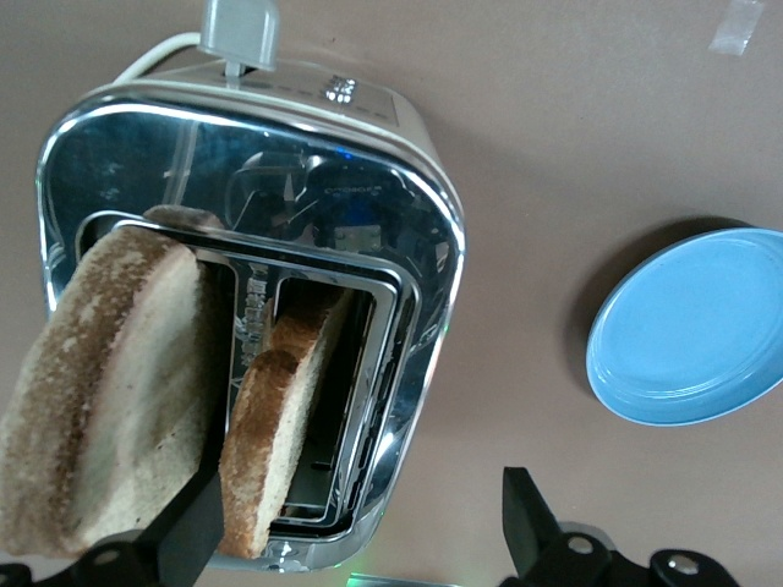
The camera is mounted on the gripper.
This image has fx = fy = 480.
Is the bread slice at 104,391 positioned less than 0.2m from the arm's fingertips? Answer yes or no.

yes

